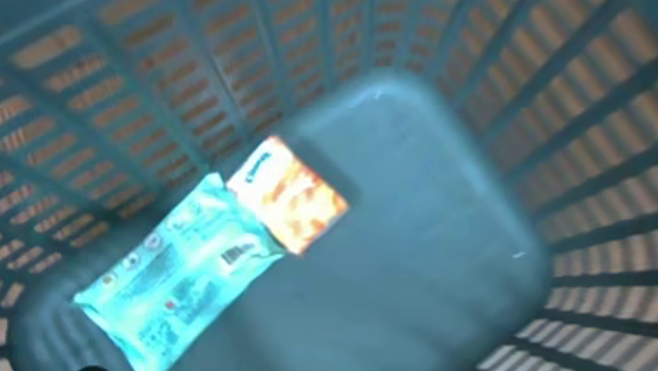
Question: What depth would a depth sensor at the camera report for the surface at (430, 75)? (Unit: millimetres)
Answer: 434mm

Question: how far away is the surface at (462, 230) from the camera in this shot
(Unit: millimetres)
Answer: 429mm

Question: Depth reading at the surface at (98, 105)? (Unit: millimetres)
Answer: 297mm

Question: Which is farther from the spot the photo was taken from, the surface at (216, 246) or the surface at (561, 2)?
Answer: the surface at (216, 246)

Question: Find the distance between the surface at (216, 246) and the surface at (98, 105). (Unit: millimetres)
Answer: 145mm

Question: distance from the surface at (462, 230) to the surface at (221, 270)? (Unit: millimetres)
Answer: 180mm

